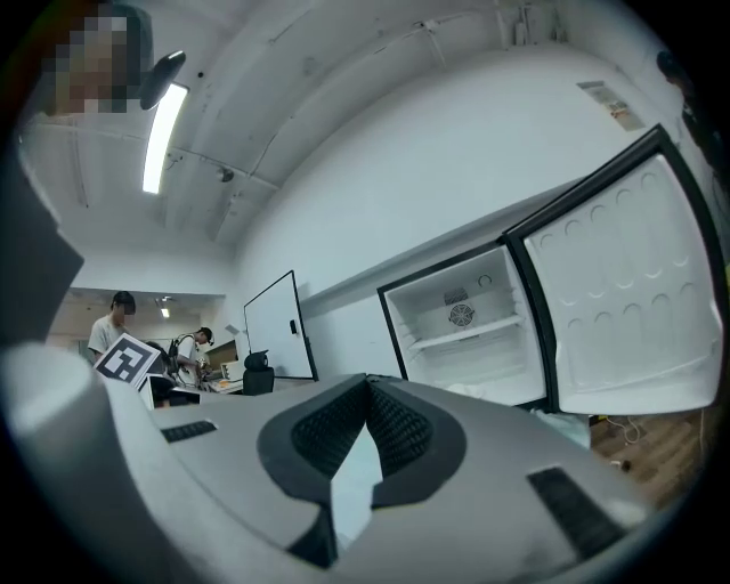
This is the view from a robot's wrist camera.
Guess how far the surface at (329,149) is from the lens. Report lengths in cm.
It's about 142 centimetres away.
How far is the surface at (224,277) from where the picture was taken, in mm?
Roughly 2504 millimetres from the viewpoint.
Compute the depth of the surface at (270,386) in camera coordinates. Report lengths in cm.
The surface at (270,386) sits about 110 centimetres away.
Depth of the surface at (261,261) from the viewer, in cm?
About 200 centimetres from the camera.
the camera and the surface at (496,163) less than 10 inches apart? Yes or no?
no
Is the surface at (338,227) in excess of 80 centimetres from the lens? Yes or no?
yes
